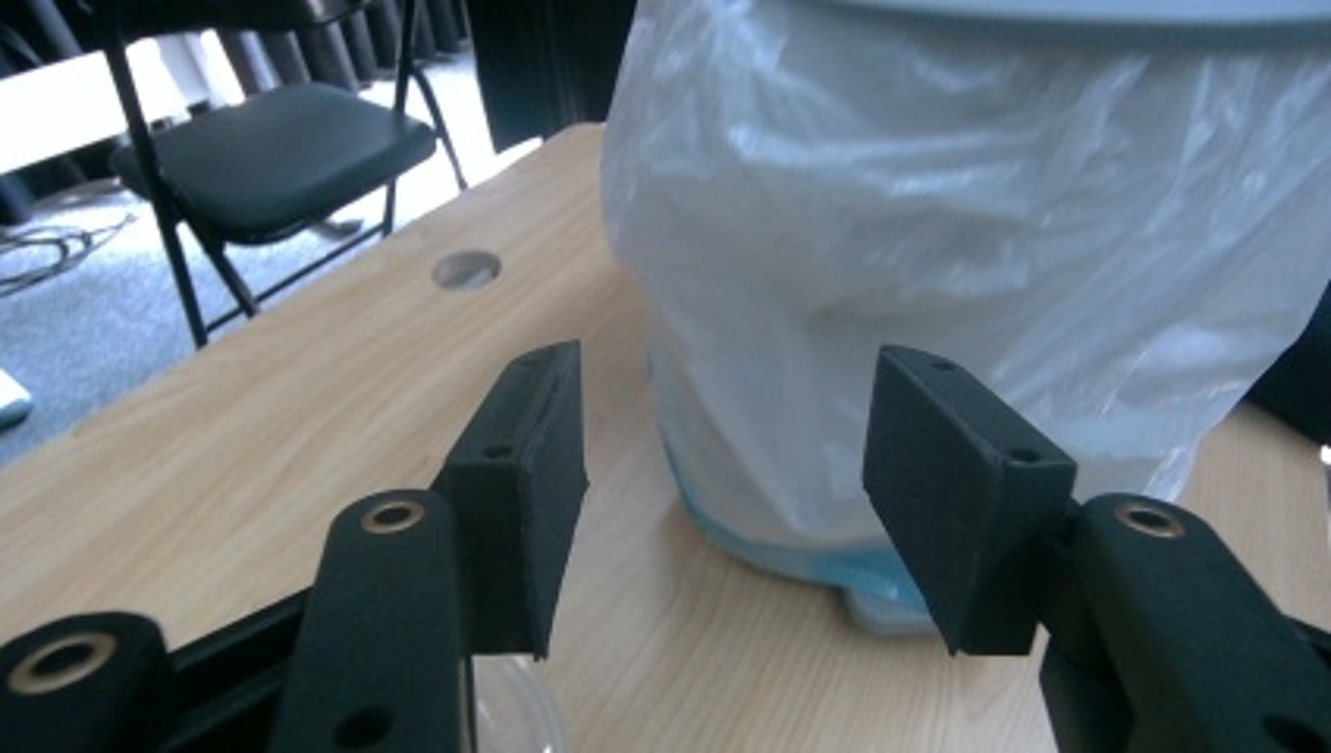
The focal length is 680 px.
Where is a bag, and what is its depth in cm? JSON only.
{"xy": [971, 236], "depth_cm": 15.9}
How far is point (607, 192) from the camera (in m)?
0.219
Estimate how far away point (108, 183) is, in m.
1.756
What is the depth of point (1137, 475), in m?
0.204
